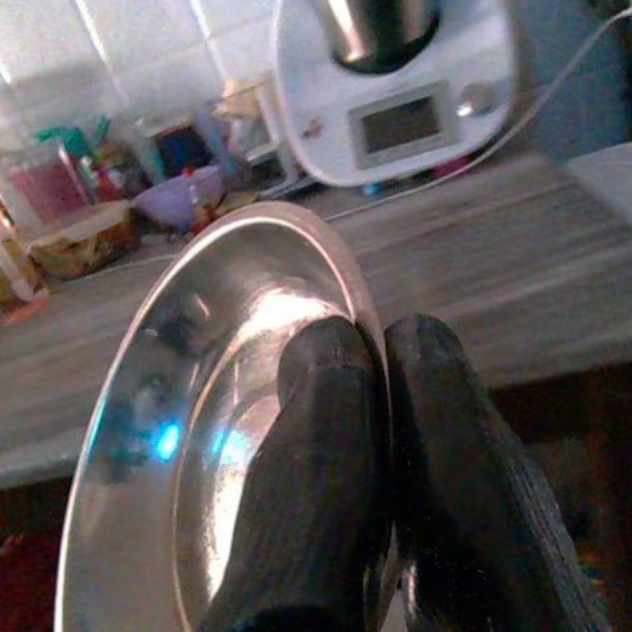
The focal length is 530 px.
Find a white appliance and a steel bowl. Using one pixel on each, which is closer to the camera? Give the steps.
White appliance: at (360, 128), depth ≈ 62.3 cm
Steel bowl: at (187, 407), depth ≈ 19.7 cm
Comparison: 19.7 < 62.3
Closer to the camera: steel bowl
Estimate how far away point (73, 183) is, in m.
0.780
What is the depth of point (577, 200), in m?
0.425
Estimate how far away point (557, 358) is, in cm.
26.5
